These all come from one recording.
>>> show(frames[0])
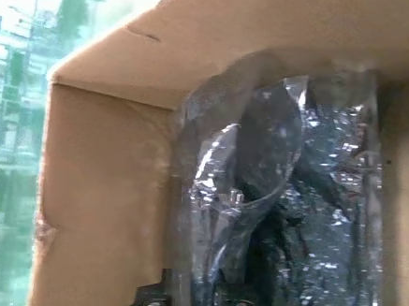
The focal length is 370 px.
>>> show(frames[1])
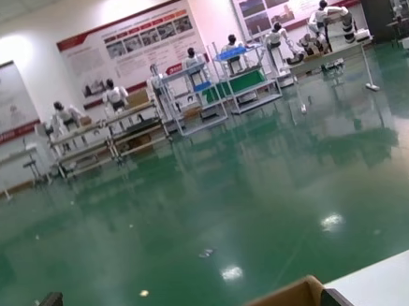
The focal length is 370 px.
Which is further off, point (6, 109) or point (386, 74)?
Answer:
Point (6, 109).
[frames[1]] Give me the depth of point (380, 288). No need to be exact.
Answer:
About 57 centimeters.
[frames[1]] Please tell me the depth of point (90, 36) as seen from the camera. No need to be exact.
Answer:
About 681 centimeters.
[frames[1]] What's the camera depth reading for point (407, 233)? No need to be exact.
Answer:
About 190 centimeters.
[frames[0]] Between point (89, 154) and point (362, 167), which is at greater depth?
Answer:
Point (89, 154).
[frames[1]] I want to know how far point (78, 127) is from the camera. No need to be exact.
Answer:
About 628 centimeters.
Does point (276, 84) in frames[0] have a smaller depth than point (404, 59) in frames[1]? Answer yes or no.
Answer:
Yes.
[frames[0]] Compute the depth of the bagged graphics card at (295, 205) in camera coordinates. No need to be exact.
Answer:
About 23 centimeters.
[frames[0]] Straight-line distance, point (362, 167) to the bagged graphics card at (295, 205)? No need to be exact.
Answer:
About 4 centimeters.
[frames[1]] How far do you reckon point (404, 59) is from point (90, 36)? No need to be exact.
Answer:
About 535 centimeters.
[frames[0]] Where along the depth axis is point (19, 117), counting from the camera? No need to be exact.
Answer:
About 375 centimeters.
